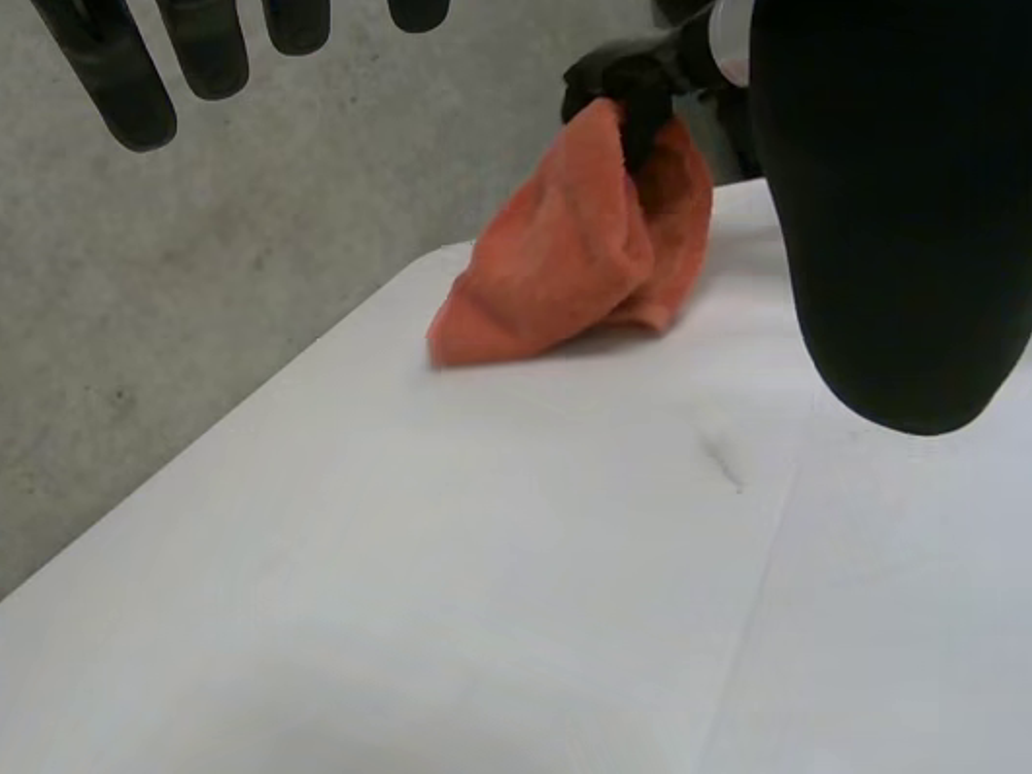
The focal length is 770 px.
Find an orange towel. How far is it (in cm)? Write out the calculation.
Pixel: (589, 247)
Edges: (514, 358), (688, 135)
Size in the image = √((688 - 514)² + (358 - 135)²) = 283 px
True size ≈ 21.0 cm
Depth = focal length · true size / size in the image = 770 · 21.0 / 283 = 57.1 cm
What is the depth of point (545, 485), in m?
0.422
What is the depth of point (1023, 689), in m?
0.230
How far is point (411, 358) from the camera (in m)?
0.668
